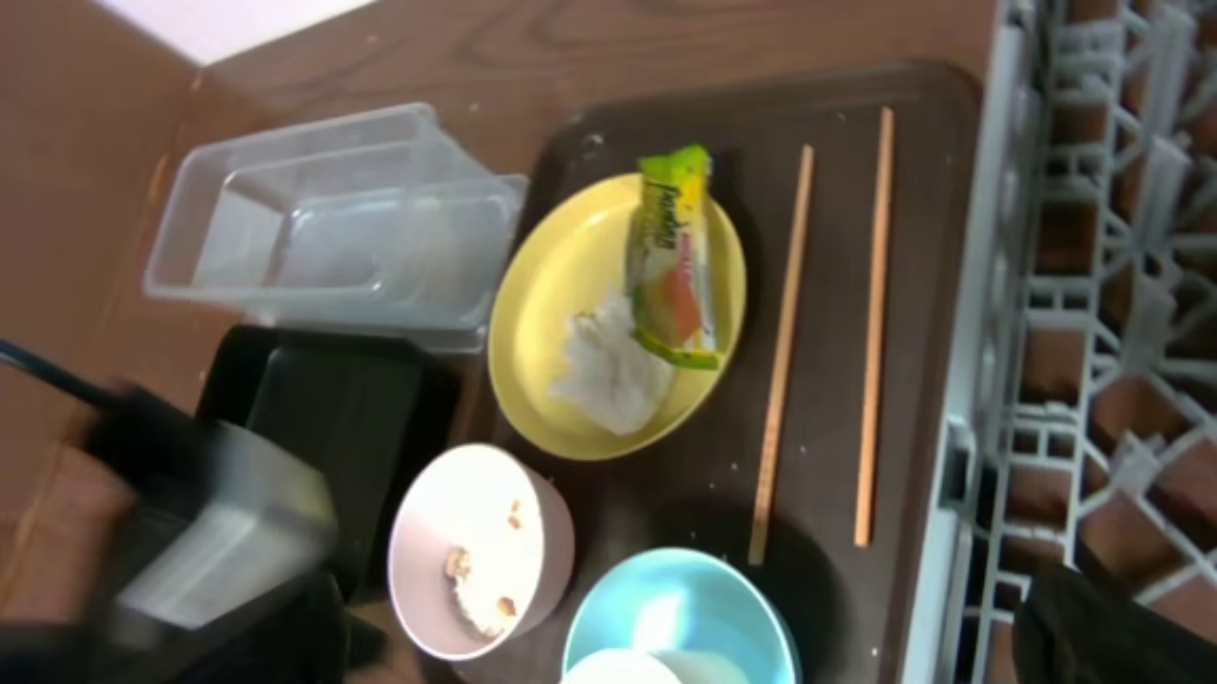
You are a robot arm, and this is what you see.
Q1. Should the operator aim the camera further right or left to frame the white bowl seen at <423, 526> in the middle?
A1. Left

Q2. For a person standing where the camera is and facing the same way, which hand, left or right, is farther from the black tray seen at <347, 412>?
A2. Right

